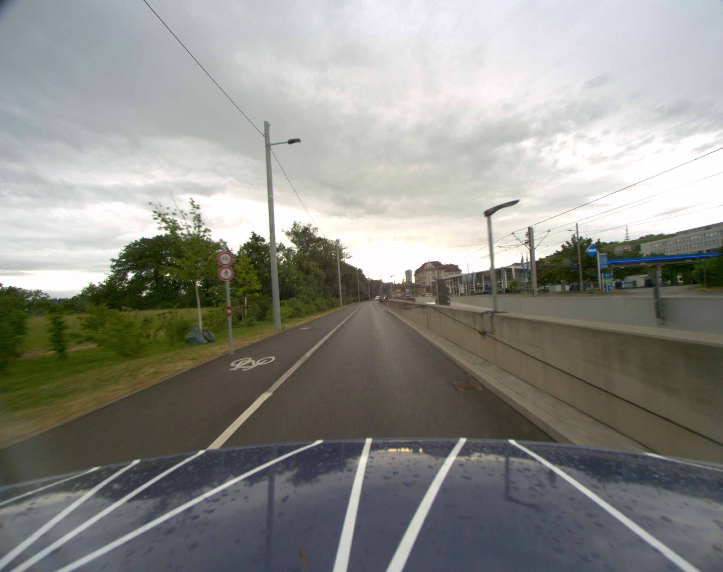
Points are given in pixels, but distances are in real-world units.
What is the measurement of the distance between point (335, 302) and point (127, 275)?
227ft

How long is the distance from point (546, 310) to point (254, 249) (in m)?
24.3

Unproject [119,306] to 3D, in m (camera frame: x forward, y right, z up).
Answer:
(72.16, -61.19, -5.22)

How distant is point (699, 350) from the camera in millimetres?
9451

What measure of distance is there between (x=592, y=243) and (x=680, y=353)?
1899 inches

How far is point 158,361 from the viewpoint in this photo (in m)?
8.33

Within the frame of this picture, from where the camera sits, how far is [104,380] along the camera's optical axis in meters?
6.50

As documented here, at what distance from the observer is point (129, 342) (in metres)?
8.94

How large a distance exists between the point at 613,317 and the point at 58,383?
20.2 metres

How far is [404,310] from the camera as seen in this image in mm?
19229

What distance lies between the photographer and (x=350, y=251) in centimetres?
8016

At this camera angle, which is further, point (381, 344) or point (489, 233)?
point (381, 344)

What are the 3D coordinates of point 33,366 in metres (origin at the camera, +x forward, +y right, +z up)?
(9.05, -10.41, -2.57)

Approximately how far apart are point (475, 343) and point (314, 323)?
43.9 ft

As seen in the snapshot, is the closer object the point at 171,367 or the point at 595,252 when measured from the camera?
the point at 171,367

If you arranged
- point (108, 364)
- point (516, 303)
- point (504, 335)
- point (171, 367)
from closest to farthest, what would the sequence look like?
point (504, 335), point (171, 367), point (108, 364), point (516, 303)

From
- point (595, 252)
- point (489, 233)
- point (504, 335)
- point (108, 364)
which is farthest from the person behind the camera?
point (595, 252)

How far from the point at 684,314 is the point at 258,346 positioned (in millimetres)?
15740

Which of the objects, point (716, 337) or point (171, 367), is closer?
point (171, 367)

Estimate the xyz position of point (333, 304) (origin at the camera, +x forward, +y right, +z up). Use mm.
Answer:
(44383, -4361, -2993)

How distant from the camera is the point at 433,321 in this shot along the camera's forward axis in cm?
1010

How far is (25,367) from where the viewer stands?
29.2 ft

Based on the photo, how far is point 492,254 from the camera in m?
5.40
